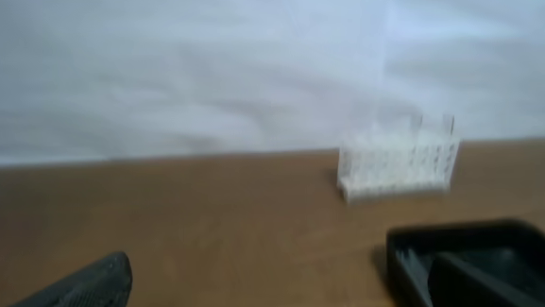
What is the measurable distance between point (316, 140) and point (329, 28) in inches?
8.64

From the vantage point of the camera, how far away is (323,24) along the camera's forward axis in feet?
1.819

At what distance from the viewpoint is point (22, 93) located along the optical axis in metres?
0.560

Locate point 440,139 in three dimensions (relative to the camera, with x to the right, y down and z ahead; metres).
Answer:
(0.263, -0.022, 0.471)

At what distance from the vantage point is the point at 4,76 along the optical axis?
0.545 metres

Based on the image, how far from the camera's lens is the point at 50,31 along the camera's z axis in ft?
1.714

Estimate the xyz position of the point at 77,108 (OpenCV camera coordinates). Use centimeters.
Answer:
(-36.6, -8.5, 58.1)

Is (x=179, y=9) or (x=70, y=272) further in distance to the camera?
(x=179, y=9)

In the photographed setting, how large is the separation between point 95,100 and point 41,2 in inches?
6.69

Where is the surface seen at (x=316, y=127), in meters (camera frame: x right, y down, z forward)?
(0.093, -0.055, 0.638)

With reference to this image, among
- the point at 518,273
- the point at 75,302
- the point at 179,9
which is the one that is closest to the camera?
the point at 75,302

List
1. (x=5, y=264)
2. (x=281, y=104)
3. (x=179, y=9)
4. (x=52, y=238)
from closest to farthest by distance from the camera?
1. (x=5, y=264)
2. (x=52, y=238)
3. (x=179, y=9)
4. (x=281, y=104)

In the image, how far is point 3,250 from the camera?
1.282 ft

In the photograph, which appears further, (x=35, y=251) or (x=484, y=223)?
(x=35, y=251)

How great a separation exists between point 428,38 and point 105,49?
1.949 ft

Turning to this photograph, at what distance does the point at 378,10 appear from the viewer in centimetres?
55.2

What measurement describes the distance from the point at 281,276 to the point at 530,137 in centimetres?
71.1

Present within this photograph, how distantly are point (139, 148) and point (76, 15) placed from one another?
253mm

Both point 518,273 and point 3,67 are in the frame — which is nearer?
point 518,273

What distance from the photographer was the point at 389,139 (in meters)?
0.472

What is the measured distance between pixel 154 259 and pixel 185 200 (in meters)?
0.128

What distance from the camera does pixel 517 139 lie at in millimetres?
696

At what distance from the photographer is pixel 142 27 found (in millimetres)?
532
